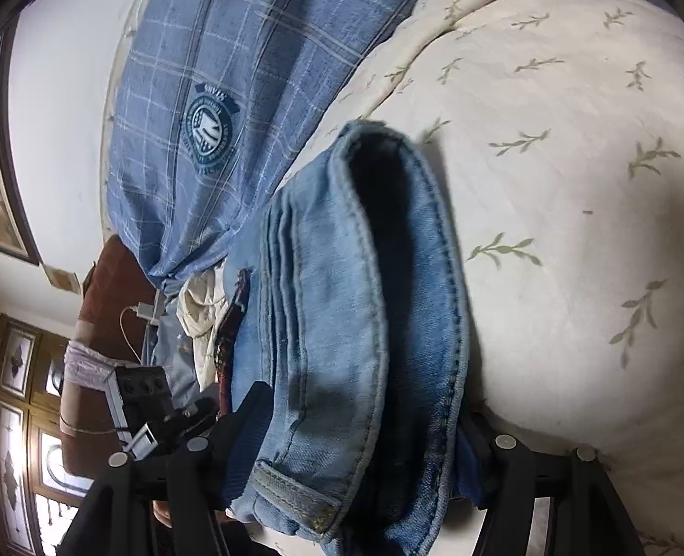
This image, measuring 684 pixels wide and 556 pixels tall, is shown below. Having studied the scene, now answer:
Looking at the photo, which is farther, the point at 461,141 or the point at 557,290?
the point at 461,141

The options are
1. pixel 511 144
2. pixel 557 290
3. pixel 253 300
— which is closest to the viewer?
pixel 557 290

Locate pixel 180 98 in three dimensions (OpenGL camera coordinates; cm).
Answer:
(-27.3, 31.4, -37.5)

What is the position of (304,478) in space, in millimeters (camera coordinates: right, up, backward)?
(-14, -72, -87)

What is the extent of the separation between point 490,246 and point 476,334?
0.031 m

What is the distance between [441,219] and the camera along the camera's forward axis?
104 mm

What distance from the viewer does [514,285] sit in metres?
0.083

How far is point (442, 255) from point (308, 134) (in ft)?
1.027

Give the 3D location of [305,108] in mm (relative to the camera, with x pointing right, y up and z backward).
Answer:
(-47, 219, -330)

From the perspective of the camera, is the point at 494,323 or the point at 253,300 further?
the point at 253,300

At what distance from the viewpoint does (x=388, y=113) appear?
0.187m

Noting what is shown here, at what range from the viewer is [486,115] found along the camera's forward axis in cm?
10.6

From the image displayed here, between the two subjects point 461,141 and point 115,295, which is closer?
point 461,141

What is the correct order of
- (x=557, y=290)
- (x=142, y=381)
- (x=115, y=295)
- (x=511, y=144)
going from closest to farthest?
1. (x=557, y=290)
2. (x=511, y=144)
3. (x=142, y=381)
4. (x=115, y=295)

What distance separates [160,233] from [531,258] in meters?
0.775

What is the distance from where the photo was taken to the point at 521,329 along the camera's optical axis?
78mm

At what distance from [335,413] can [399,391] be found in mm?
25

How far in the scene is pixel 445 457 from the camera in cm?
7.6

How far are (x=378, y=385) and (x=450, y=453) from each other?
34 mm

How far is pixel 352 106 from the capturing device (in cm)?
25.4

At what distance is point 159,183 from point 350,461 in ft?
2.165

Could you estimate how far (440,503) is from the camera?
7.0 centimetres

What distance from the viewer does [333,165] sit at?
108 millimetres
